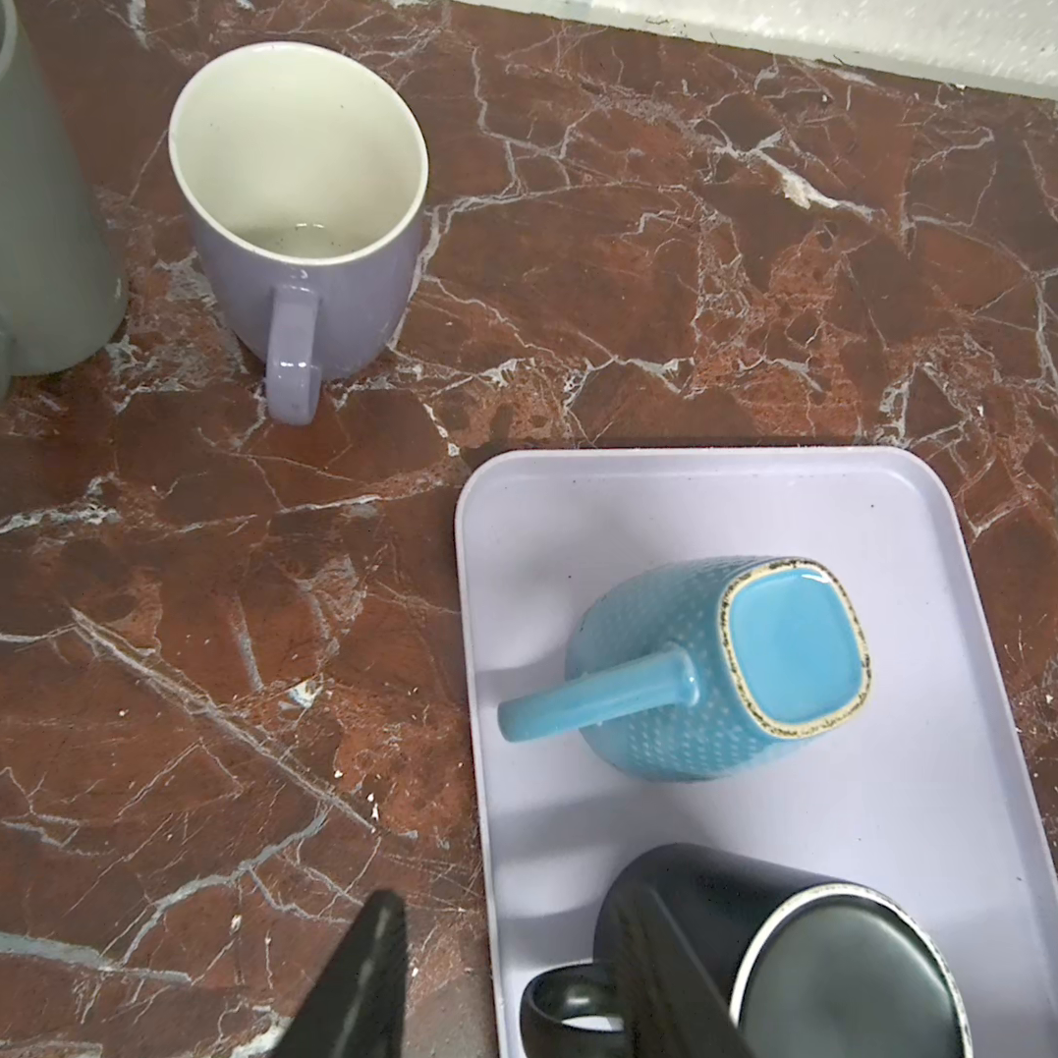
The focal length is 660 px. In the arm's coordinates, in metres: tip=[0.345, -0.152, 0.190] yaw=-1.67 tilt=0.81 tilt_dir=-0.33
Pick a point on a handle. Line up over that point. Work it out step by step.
Handle: pixel (296, 302)
Spot straight below the gripper: (396, 839)
Offset right in the image ~ -0.049 m
Offset up in the image ~ 0.168 m
Image right, in the arm's axes = (cos(yaw), sin(yaw)) = (cos(-1.67), sin(-1.67)) = (-0.099, -0.995)
Image up, in the arm's axes = (-sin(yaw), cos(yaw)) = (0.995, -0.099)
Move = offset right * image right + offset up * image up = -0.049 * (-0.099, -0.995) + 0.168 * (0.995, -0.099) = (0.172, 0.032) m
Target = tip + move = (0.345, -0.152) + (0.172, 0.032) = (0.517, -0.120) m
Length of the move = sqrt(0.172**2 + 0.032**2) = 0.175 m
Lined up already (within 0.02 m)? 0.175 >= 0.02, so no
